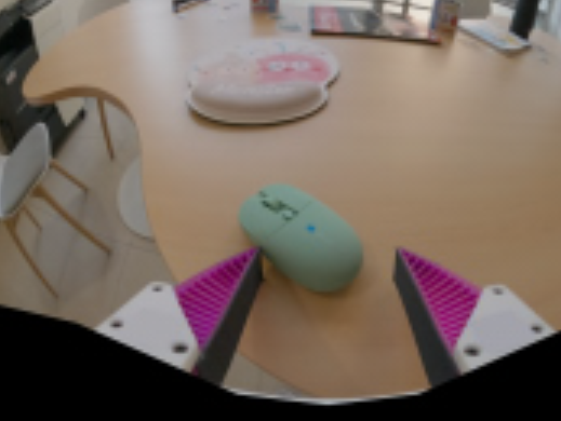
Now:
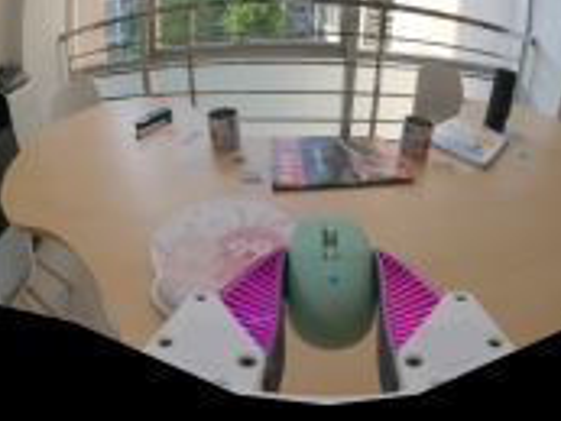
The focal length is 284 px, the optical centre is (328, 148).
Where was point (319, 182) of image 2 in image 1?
[355, 32]
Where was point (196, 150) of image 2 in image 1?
[235, 13]
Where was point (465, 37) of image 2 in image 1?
out of view
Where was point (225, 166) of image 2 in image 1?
[264, 21]
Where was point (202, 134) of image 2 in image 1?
[241, 3]
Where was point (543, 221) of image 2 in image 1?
out of view
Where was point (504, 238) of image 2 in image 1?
[526, 102]
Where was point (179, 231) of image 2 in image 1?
[219, 58]
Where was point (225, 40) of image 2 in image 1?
out of view
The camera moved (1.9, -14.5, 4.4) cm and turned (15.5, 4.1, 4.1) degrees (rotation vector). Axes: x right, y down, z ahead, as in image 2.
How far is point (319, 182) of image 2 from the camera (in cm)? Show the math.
In image 1: (355, 32)
Lens distortion: too large to triangulate
Depth by eye ≈ 52.3 cm
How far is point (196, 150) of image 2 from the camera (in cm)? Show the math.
In image 1: (235, 13)
Lens distortion: too large to triangulate
Depth by eye ≈ 62.0 cm
